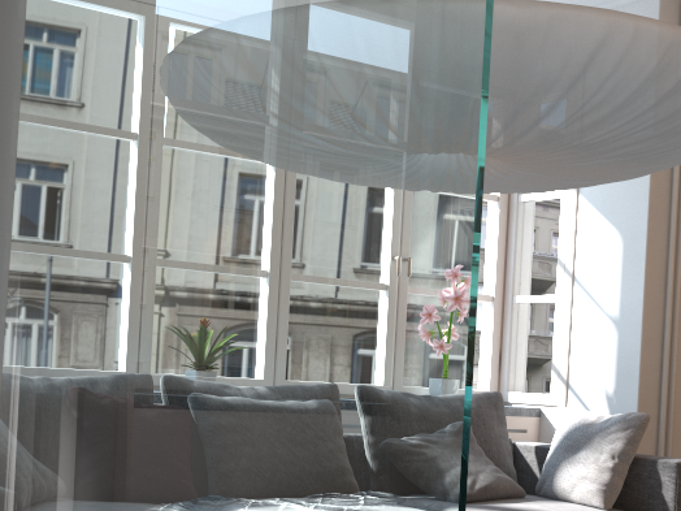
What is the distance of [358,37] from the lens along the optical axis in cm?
123

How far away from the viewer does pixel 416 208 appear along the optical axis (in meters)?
1.11

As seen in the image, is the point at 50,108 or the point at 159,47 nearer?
the point at 159,47

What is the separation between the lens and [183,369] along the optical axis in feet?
4.89

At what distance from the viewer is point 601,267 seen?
5.60 meters

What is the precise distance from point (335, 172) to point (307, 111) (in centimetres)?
10

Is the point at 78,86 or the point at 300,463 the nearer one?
the point at 300,463

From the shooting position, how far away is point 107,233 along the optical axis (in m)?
1.75

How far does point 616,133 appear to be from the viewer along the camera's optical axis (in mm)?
2565

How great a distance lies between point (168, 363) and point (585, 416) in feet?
12.2

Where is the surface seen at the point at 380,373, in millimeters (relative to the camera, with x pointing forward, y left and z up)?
(1131, -39, -117)

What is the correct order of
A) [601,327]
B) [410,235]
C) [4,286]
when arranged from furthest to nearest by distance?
1. [601,327]
2. [4,286]
3. [410,235]

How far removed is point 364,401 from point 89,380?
74 centimetres

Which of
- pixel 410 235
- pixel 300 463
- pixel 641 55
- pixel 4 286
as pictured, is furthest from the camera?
pixel 641 55

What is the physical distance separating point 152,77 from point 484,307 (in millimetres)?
32156

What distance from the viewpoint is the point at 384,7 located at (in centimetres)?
119

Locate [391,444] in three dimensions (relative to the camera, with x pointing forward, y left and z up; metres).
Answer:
(1.10, -0.05, -0.18)

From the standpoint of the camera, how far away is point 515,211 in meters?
6.14

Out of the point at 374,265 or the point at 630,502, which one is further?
the point at 630,502

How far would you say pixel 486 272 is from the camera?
33636mm

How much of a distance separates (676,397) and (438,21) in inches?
184

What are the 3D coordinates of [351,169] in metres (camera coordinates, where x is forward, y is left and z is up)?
(1.21, -0.01, 0.09)

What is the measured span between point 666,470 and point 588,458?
0.31 metres
